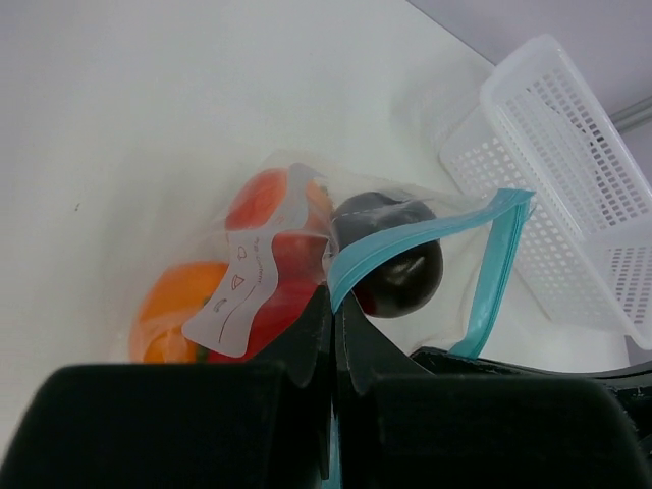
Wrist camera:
Q: what is distance of pixel (198, 164) to the camera
A: About 0.318 metres.
Q: Is pixel (224, 183) nearer than 0.2 metres to the camera or not? (Y/N)
A: N.
Q: Is pixel (301, 41) less than 0.9 metres out from the lens? (Y/N)
A: Y.
Q: Which one is farther, camera-wise: pixel (317, 52) or pixel (67, 66)?
A: Pixel (317, 52).
Q: quick q: pixel (242, 54) under 0.49 metres from the cam? (Y/N)
A: Y.
Q: At what distance from the camera does pixel (124, 308) appear?
A: About 0.263 metres.
